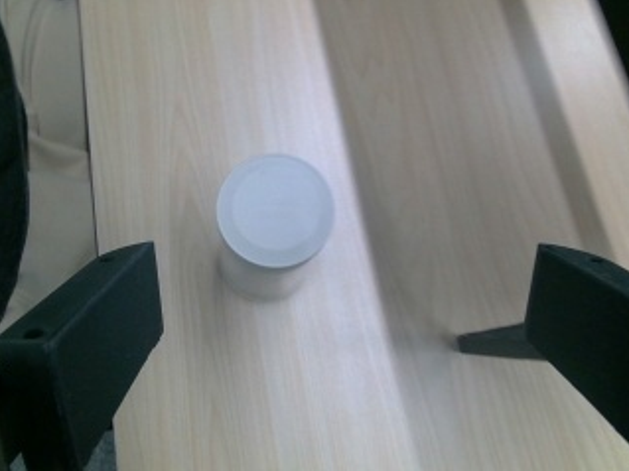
- Range to the spot at pixel [454, 339], in mm? Roughly is fine. Digits only.
= 406
- Find the real distance, not the image one, between the spot at pixel [385, 349] and the spot at pixel [176, 263]. (in mm) Roughly is fine. Digits only.
= 204
- What's the distance from my viewpoint to the spot at pixel [489, 154], in mm? Roughly is fine. Digits only.
= 467
- Say whether the spot at pixel [253, 24] is located less than 310 millimetres from the camera that shot this.
= No
- Please compute the straight-line distance between the spot at pixel [454, 339] and the spot at pixel [488, 310]. (in mm) Roughly is fine. Digits only.
= 47
- How far is the spot at pixel [253, 24] away from the spot at pixel [280, 395], in mm? Roughly is fine. Digits only.
= 375
